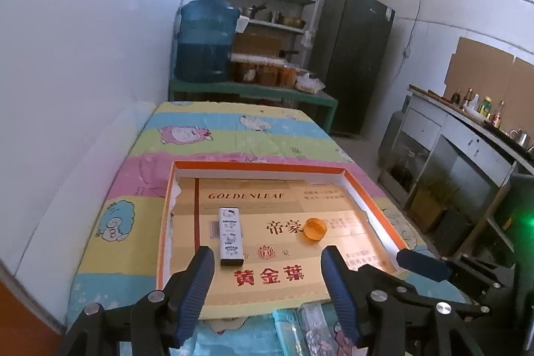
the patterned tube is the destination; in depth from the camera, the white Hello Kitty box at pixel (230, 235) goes closer
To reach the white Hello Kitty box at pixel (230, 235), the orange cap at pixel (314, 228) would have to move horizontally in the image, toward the left.
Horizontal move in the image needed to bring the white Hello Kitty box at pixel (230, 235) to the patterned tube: right.
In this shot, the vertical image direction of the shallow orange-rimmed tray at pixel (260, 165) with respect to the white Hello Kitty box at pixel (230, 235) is up.
